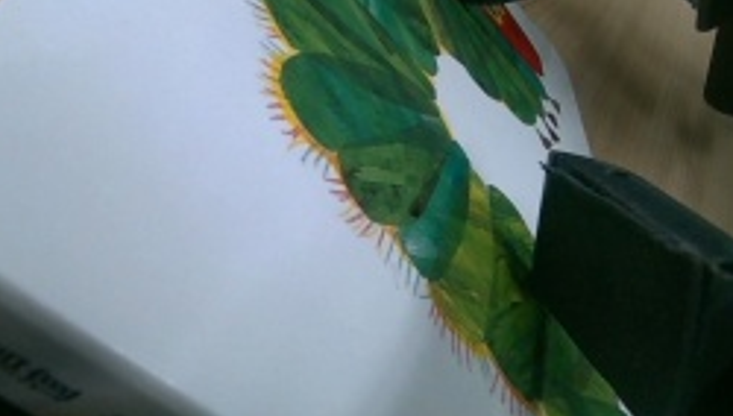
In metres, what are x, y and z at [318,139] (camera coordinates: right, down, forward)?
(-0.006, -0.009, 0.080)

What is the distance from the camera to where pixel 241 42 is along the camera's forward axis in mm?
76

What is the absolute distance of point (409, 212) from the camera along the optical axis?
0.289 feet

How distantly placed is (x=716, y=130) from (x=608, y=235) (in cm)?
24.8

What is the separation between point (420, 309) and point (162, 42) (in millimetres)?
44

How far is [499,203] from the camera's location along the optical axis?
0.368 feet

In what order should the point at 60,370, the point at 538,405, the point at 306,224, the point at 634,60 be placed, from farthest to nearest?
1. the point at 634,60
2. the point at 538,405
3. the point at 306,224
4. the point at 60,370

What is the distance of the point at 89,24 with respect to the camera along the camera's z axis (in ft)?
0.193

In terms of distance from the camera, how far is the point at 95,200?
0.052m

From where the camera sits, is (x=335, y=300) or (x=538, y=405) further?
(x=538, y=405)

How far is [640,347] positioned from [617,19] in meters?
0.255

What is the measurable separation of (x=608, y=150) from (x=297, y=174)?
7.25 inches

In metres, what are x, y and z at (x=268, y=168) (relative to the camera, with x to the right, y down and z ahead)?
(-0.011, -0.004, 0.069)

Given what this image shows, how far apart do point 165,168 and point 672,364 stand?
61 millimetres

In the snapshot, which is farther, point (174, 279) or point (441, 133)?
point (441, 133)

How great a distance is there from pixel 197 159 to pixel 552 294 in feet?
0.194

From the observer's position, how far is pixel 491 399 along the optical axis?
85 mm

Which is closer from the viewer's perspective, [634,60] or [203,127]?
[203,127]

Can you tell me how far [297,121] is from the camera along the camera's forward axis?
0.078m

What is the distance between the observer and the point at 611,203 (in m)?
0.085

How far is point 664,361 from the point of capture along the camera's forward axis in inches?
3.17

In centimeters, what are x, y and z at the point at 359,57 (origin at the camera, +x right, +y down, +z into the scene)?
(-0.1, -2.3, 9.8)

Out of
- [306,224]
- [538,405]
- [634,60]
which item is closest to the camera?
[306,224]
